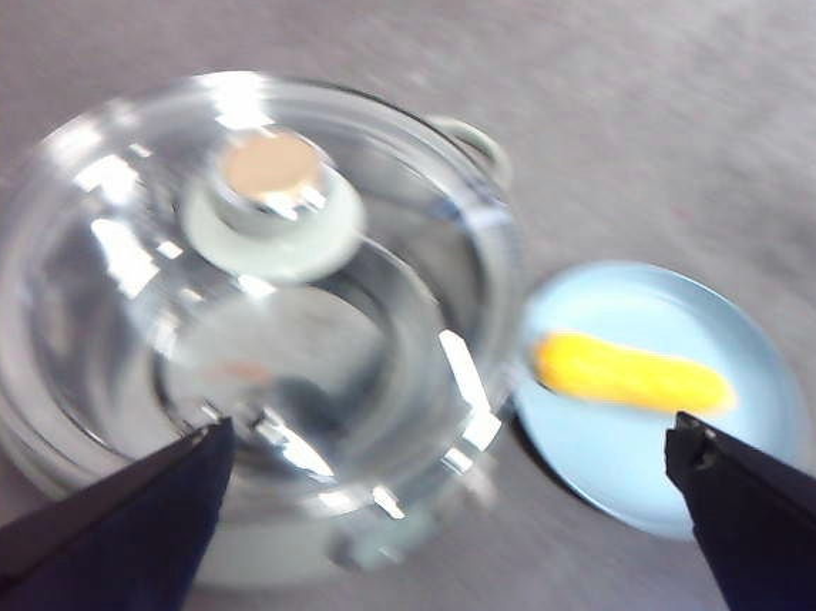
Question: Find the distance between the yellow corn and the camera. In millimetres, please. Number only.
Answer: 419

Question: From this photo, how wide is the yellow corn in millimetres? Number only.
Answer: 37

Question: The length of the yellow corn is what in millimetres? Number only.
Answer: 146

